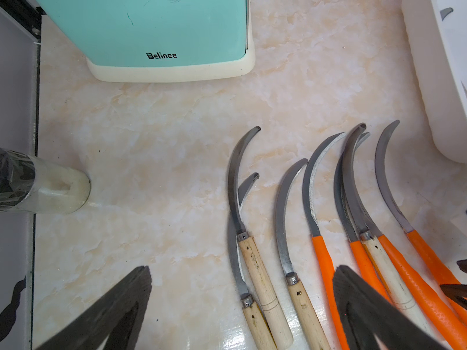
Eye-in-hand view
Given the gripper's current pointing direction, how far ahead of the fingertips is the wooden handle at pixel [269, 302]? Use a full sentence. For the fingertips to be even with the wooden handle at pixel [269, 302], the arm must advance 8.6 centimetres.
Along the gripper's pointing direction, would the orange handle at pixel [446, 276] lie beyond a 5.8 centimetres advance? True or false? True
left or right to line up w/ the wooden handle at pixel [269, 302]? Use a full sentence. To grasp the wooden handle at pixel [269, 302], the jaws have to slide right.
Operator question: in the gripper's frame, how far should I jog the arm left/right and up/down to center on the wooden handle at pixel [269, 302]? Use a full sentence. Aligning the claw with the wooden handle at pixel [269, 302] in the gripper frame takes 3.8 centimetres right and 16.4 centimetres down.
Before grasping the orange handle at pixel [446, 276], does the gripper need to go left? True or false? False
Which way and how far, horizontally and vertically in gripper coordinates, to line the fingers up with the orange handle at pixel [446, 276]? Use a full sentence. In the end effector's frame, pointing the fingers straight at the orange handle at pixel [446, 276] calls for a shift of 27.9 centimetres right and 15.5 centimetres down.
